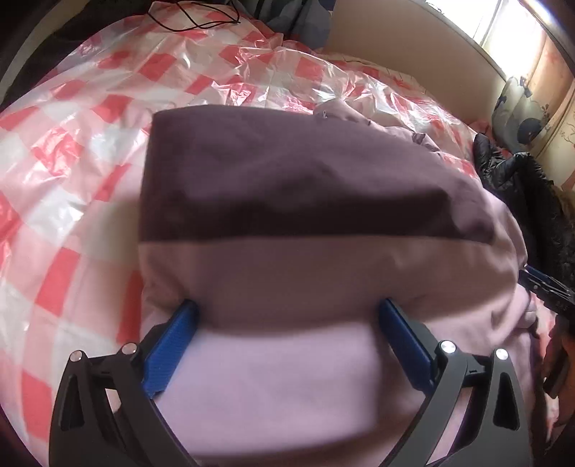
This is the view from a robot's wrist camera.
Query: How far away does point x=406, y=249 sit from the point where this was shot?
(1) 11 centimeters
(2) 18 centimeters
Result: 1
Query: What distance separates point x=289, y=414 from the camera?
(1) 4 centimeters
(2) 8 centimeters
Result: 2
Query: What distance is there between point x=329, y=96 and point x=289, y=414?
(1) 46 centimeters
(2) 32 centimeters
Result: 1
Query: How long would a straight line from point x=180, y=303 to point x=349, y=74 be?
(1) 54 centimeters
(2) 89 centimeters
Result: 1
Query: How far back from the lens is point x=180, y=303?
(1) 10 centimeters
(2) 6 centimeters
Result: 1
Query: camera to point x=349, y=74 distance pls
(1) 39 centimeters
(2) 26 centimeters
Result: 1
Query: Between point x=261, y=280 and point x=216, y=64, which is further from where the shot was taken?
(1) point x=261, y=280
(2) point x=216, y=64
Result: 2
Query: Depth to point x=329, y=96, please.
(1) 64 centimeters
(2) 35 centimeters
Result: 2
